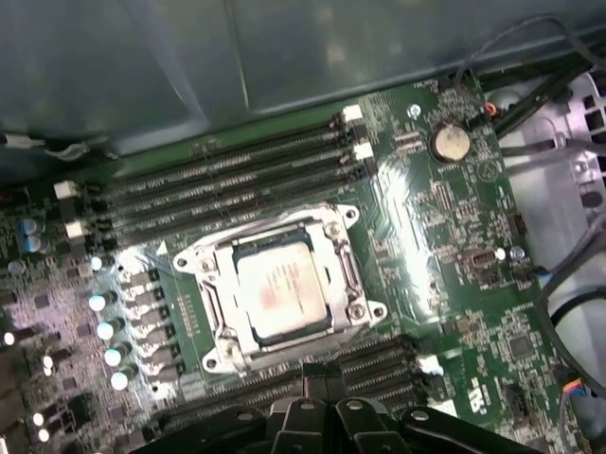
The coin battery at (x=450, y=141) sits 0.208 m from the camera.
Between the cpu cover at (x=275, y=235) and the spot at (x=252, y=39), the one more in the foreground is the spot at (x=252, y=39).
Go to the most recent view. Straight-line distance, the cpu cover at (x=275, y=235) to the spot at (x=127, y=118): 0.089 m.
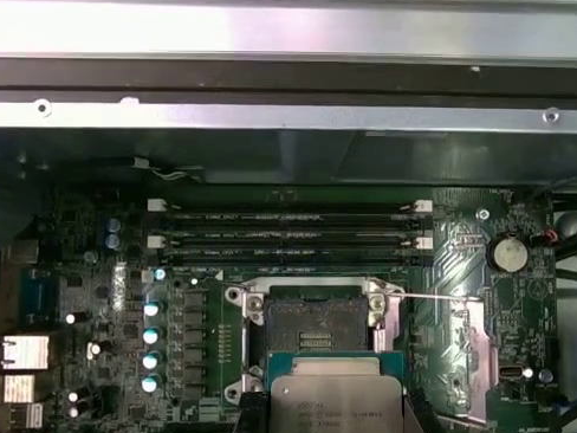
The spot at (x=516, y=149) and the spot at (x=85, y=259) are 0.229 m apart.
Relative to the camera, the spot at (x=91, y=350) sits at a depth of 0.257 m.
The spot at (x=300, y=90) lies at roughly 0.126 m from the camera.
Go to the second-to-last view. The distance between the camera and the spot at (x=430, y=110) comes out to 0.213 m.
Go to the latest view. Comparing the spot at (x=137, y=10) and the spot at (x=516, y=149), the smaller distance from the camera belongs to the spot at (x=516, y=149).
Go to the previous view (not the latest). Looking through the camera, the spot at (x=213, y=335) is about 0.195 m away.
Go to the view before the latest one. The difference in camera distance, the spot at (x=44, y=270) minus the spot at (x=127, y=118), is 0.028 m.
